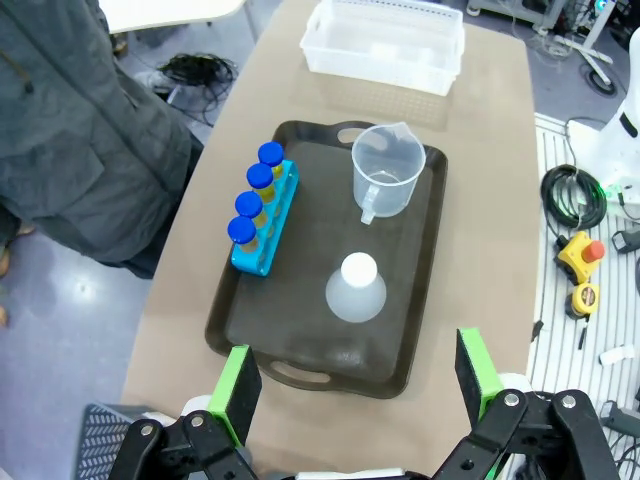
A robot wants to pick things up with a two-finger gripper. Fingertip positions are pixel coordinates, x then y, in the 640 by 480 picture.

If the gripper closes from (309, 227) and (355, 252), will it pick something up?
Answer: No

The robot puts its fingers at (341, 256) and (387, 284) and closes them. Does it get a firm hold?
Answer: Yes

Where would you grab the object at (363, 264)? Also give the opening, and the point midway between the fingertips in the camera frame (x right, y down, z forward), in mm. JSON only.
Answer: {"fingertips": [[331, 267], [388, 279]], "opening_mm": 65, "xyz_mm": [42, 31, 404]}

